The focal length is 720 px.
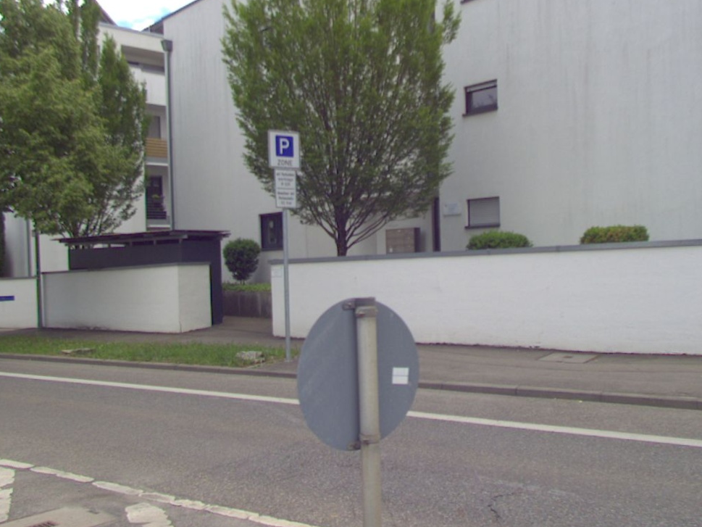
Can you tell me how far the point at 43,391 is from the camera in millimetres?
9977

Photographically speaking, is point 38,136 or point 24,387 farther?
point 38,136

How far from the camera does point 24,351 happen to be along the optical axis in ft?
49.3

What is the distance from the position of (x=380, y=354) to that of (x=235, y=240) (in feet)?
34.0

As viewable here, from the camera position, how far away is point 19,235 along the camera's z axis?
101ft

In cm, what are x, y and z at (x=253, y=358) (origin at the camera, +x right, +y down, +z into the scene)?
(-159, 150, 1165)

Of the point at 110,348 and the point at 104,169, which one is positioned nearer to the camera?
the point at 110,348

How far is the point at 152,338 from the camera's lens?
16.9 meters

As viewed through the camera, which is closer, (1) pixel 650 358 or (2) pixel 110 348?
(1) pixel 650 358

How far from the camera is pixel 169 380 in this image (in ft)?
34.3

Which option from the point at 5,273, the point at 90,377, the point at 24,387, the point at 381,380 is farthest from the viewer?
the point at 5,273

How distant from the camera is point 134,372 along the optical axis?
469 inches

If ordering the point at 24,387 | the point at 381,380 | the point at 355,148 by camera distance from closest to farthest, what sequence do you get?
the point at 381,380 < the point at 24,387 < the point at 355,148

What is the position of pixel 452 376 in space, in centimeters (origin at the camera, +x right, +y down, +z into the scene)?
(133, 144, 948)

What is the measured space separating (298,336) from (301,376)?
14.9ft

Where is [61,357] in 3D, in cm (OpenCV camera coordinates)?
(-561, 177, 1391)

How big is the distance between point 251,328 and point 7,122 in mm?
7219

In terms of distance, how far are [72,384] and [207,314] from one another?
7.68 meters

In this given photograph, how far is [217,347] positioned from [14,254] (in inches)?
866

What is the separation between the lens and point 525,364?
1012cm

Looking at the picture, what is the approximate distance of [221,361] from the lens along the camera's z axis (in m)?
11.8

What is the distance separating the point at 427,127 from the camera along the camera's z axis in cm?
1479

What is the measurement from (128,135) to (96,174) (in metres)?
5.19
